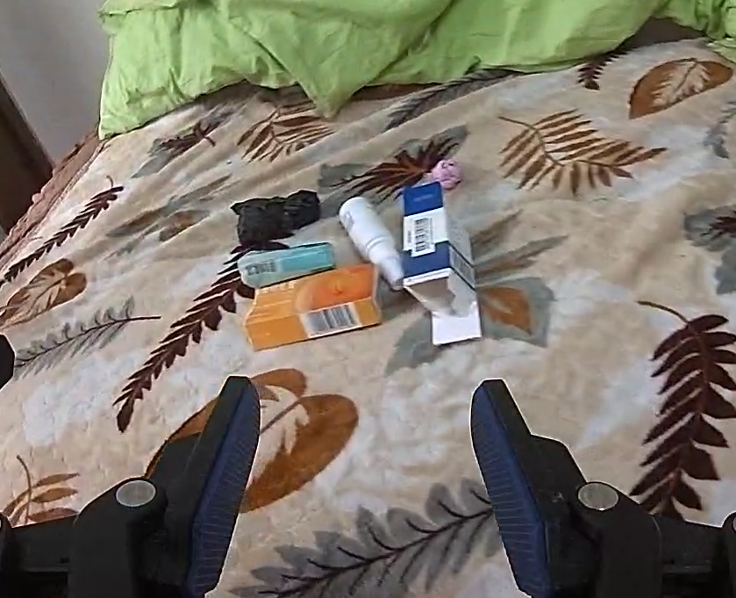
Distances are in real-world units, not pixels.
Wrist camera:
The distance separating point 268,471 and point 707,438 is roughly 26.4 cm.
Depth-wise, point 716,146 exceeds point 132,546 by 33.1 cm.
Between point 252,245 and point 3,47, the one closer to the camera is point 252,245.
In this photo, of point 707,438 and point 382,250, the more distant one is point 382,250.
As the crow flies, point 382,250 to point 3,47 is 115.4 cm.
